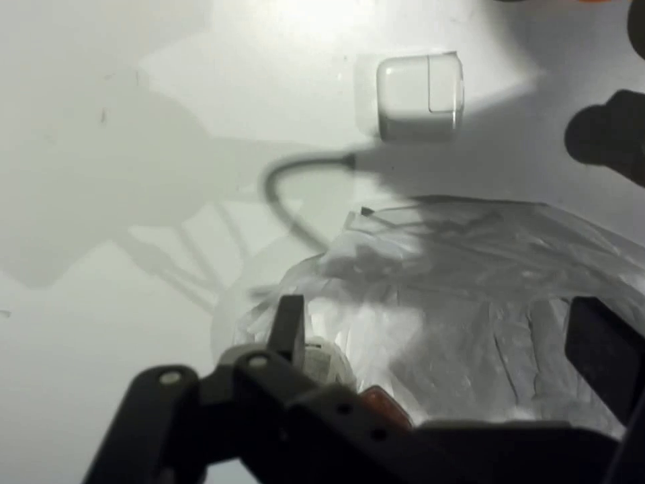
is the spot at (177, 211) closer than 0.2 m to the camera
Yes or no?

no

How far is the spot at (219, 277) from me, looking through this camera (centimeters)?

34.5 cm

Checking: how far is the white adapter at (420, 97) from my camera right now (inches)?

11.2 in

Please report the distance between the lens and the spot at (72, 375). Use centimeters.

39.2 cm

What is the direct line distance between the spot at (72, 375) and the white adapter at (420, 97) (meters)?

0.331 m

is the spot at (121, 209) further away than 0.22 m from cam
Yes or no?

yes

